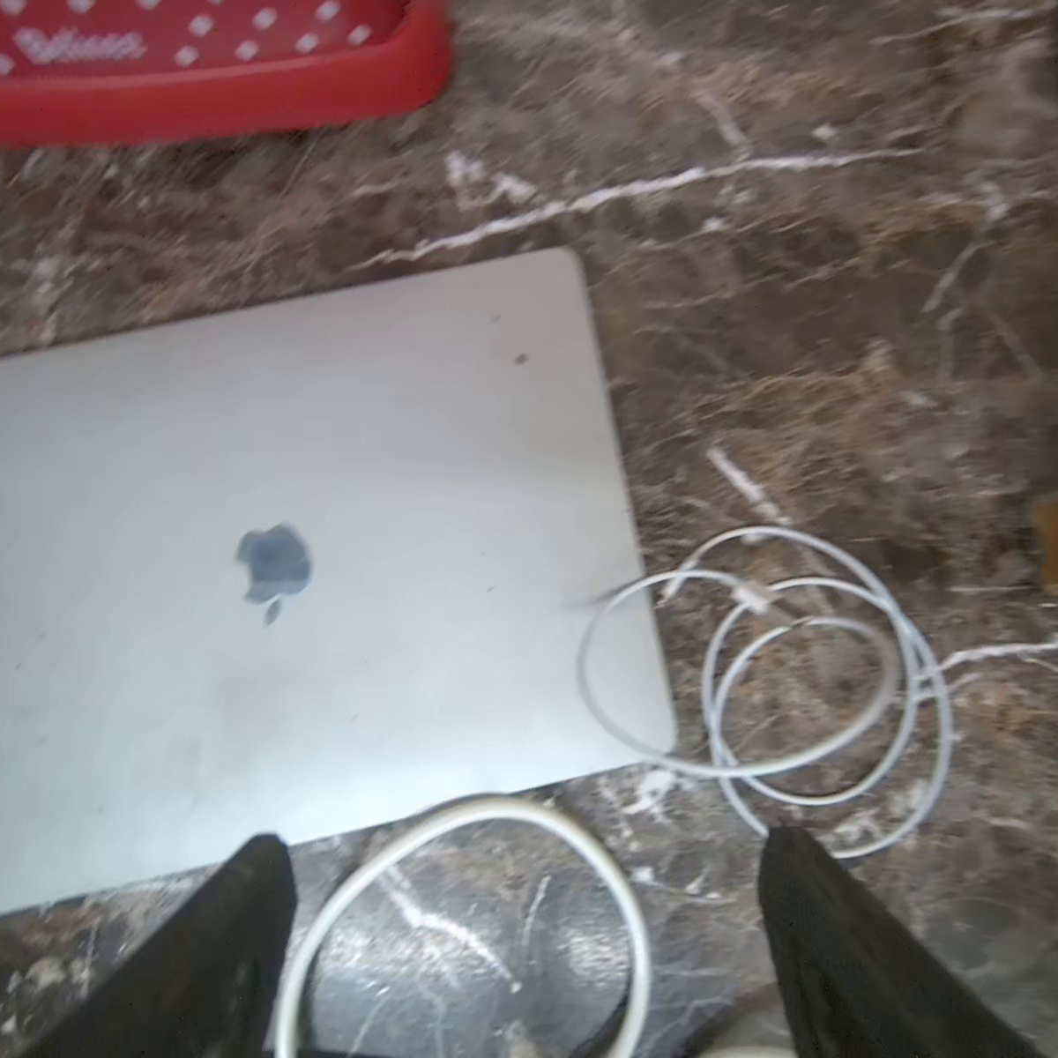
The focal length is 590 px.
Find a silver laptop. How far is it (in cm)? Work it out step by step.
Pixel: (267, 534)
Edge pixels: (207, 318), (312, 837)
Size in pixels = √((312 − 207)² + (837 − 318)²) = 530 px
Physical size ≈ 21.0 cm
Distance = focal length × physical size / size in pixels = 590 × 21.0 / 530 = 23.4 cm
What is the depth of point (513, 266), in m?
0.265
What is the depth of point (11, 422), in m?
0.253
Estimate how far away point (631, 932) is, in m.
0.248
